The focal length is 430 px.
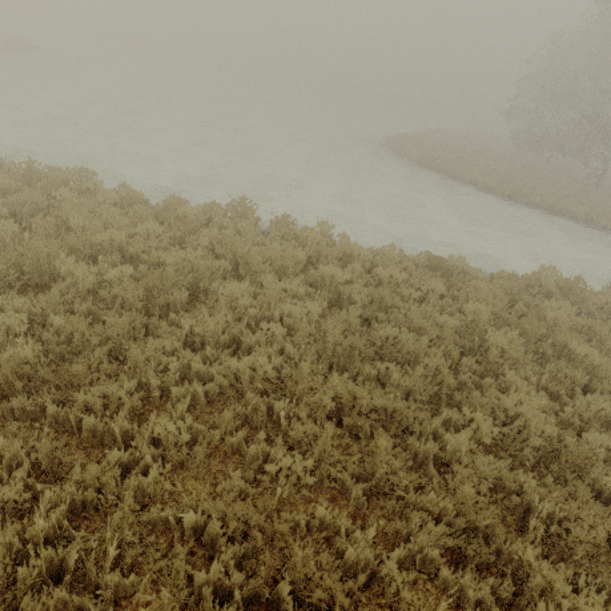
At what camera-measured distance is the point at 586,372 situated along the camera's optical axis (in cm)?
750

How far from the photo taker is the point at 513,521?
481 centimetres

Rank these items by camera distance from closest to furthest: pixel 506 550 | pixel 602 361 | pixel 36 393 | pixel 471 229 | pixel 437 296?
1. pixel 506 550
2. pixel 36 393
3. pixel 602 361
4. pixel 437 296
5. pixel 471 229

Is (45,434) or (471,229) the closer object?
(45,434)

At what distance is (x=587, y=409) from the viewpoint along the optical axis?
247 inches

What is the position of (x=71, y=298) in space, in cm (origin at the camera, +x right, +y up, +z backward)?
(-330, 12, -623)

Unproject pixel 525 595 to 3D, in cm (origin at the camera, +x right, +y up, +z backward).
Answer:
(195, -255, -385)

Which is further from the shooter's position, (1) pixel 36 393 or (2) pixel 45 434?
(1) pixel 36 393

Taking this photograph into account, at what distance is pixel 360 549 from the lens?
3.82 metres

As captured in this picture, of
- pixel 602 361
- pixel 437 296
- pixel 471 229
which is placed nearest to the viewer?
pixel 602 361

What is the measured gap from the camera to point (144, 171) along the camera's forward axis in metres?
13.7

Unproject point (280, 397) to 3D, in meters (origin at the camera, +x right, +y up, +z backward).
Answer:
(-0.30, -1.15, -5.54)

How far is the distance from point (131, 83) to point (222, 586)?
3349 cm

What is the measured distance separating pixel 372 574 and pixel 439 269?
7000mm

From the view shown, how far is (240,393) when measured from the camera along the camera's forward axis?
18.7 ft

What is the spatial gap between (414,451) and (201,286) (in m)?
4.23

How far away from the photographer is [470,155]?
28660 millimetres

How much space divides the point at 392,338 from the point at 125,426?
13.0 ft

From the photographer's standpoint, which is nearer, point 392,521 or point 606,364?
point 392,521

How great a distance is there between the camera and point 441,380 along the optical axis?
625 centimetres

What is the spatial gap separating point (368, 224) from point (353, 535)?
35.3 ft
